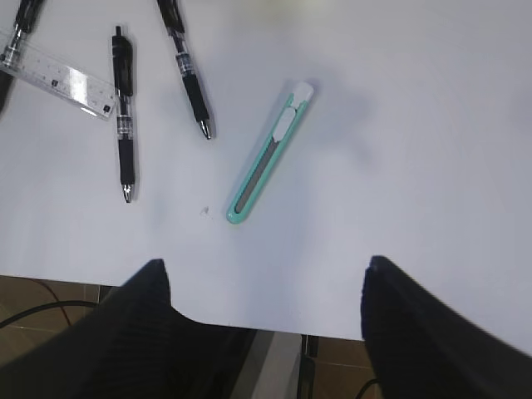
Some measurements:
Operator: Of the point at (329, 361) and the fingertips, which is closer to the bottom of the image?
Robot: The point at (329, 361)
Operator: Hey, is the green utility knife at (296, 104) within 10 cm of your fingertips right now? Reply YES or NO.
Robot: NO
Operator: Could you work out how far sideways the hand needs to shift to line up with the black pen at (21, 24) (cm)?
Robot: Left: 20.5 cm
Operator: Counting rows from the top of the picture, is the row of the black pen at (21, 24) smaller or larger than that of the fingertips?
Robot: Smaller
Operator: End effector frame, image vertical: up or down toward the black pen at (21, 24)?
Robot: Up
